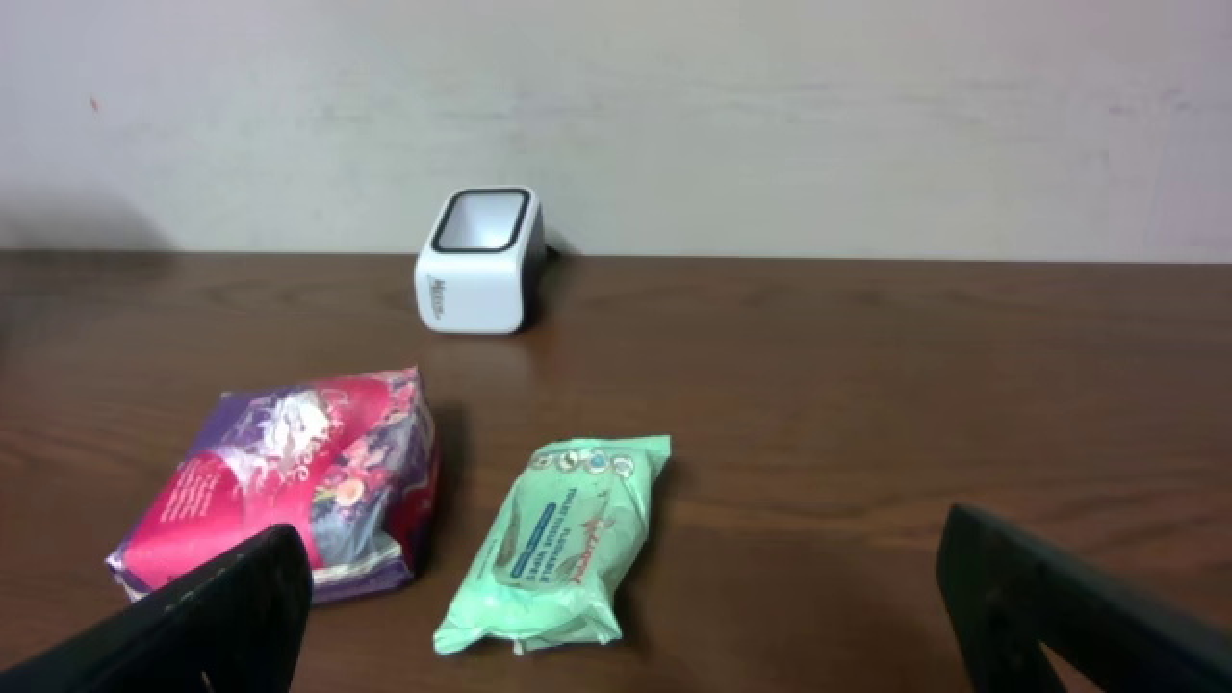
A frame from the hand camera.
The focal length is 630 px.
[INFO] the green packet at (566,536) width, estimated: 0.06 meters
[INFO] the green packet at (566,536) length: 0.11 meters
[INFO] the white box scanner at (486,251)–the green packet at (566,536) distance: 0.26 meters
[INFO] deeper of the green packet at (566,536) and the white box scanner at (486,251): the white box scanner
